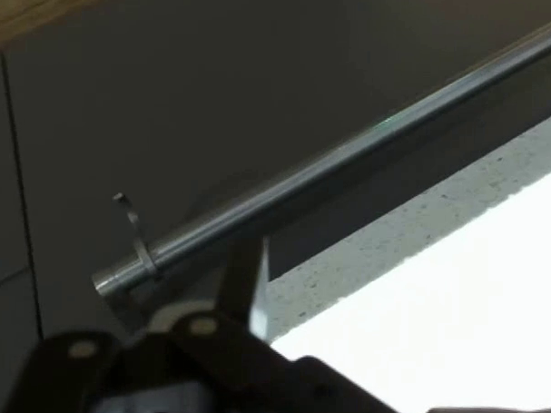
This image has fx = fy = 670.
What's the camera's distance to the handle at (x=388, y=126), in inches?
13.6 inches
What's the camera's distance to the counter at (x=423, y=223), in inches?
12.0 inches
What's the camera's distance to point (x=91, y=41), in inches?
31.0 inches
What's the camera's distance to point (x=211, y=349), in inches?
4.4 inches
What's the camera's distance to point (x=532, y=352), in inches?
13.8 inches
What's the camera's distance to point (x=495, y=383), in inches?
13.7 inches
